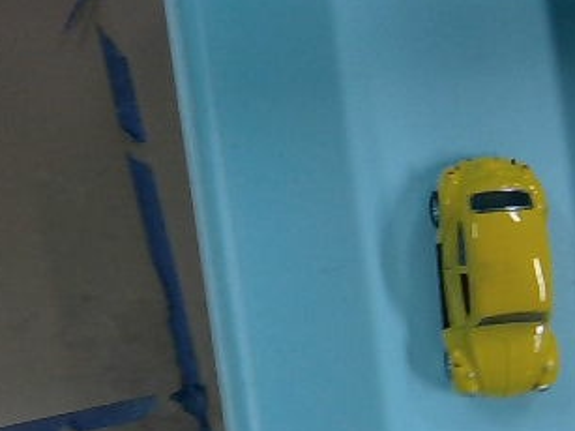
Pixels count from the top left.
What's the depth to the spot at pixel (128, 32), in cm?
Roughly 40 centimetres.
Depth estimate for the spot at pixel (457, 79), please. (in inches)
About 16 inches from the camera.
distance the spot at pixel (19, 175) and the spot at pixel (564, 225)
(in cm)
Best guess: 25 centimetres.
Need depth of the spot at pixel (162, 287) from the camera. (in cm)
Its depth is about 39 centimetres.
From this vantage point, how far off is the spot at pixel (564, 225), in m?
The spot at pixel (564, 225) sits about 0.40 metres away.
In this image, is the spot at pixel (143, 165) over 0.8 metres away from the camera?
nope
